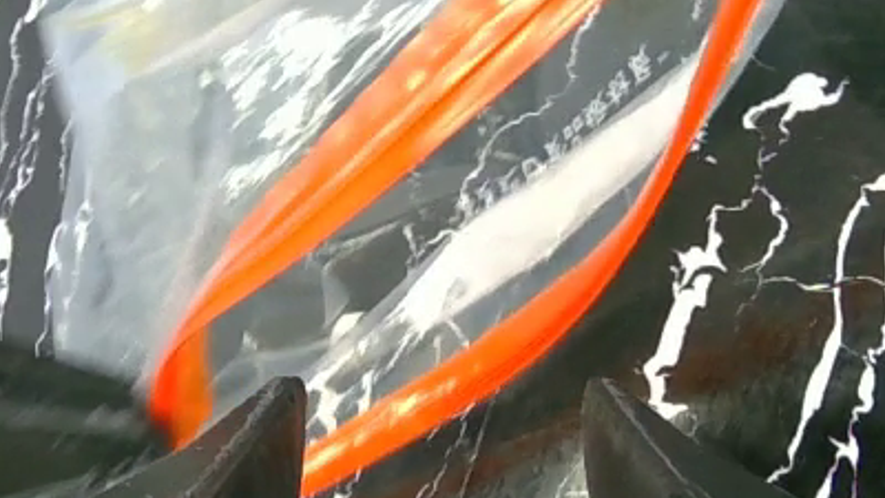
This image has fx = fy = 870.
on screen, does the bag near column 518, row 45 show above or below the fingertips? In the frame, the bag near column 518, row 45 is above the fingertips.
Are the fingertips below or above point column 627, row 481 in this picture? In the picture, the fingertips are above point column 627, row 481.
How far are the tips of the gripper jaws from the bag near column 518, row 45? The fingertips are 6.2 cm from the bag near column 518, row 45.
